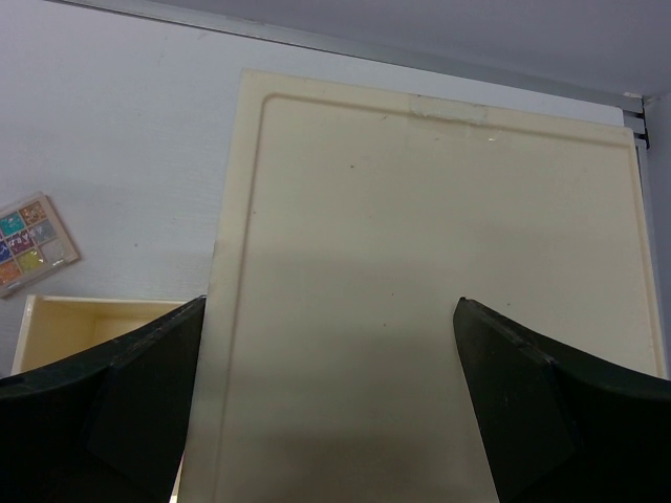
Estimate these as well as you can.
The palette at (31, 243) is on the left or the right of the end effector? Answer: The answer is left.
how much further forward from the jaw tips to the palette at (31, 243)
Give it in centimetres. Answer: 15.3 centimetres.
